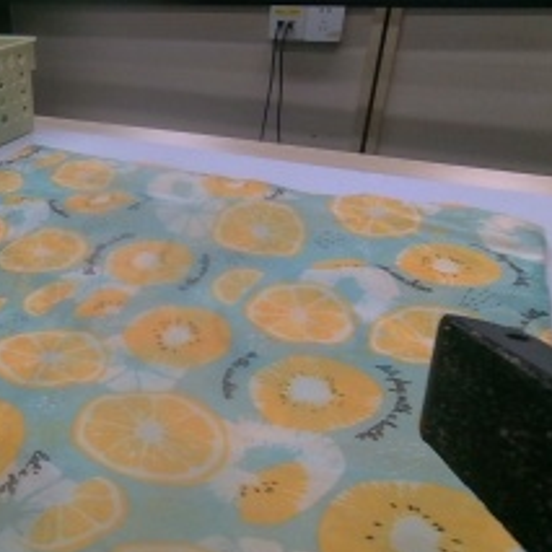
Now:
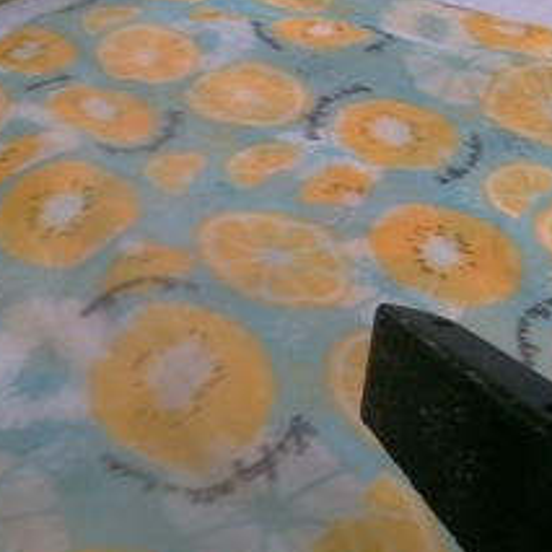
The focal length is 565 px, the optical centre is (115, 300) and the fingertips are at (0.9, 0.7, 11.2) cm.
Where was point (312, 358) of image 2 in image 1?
[62, 416]
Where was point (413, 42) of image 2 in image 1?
[165, 200]
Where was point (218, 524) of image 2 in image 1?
out of view
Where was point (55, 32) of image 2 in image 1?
out of view
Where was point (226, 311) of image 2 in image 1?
[0, 395]
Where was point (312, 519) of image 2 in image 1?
[34, 510]
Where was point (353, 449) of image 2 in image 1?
[78, 465]
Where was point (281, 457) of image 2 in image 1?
[21, 478]
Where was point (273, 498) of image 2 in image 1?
[10, 504]
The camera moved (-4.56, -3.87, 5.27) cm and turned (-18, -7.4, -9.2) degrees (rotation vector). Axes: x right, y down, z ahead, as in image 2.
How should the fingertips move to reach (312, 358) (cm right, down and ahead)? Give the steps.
Match in image 1: (62, 416)
Lens distortion: small
Without the rotation = (62, 416) rotated by (18, 7.4, 9.2) degrees = (132, 233)
Shift in x = 132 - 312 = -180 px
Pixels from centre = 132 - 115 = 17 px
Depth = (focal length * move right - pixels from centre * move ahead) / shift = (565 * (-4.56) - 17 * 5.27) / (-180) = (-2576.4 - 89.59) / (-180) = -2665.99 / (-180) = 14.8 cm
Right of the camera = (x - centre x) * depth / focal length = (312 - 115) * 14.8 / 565 = 5.2 cm
Down from the camera = (y - centre y) * depth / focal length = (358 - 300) * 14.8 / 565 = 1.5 cm
From the fingertips = (right, down, depth) - fingertips = (5.2, 1.5, 14.8) - (0.9, 0.7, 11.2) = (4.3, 0.8, 3.6) cm
Between the fingers? no
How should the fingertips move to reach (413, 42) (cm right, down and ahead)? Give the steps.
Match in image 1: (165, 200)
Lens distortion: small
Without the rotation = (165, 200) rotated by (18, 7.4, 9.2) degrees = (284, 12)
Shift in x = 284 - 413 = -129 px
Pixels from centre = 284 - 115 = 169 px
Depth = (focal length * move right - pixels from centre * move ahead) / shift = (565 * (-4.56) - 169 * 5.27) / (-129) = (-2576.4 - 890.63) / (-129) = -3467.03 / (-129) = 26.9 cm
Right of the camera: about 14.3 cm
Down from the camera: about -12.4 cm
From the fingertips = (right, down, depth) - fingertips = (14.3, -12.4, 26.9) - (0.9, 0.7, 11.2) = (13.4, -13.1, 15.7) cm
Between the fingers? no
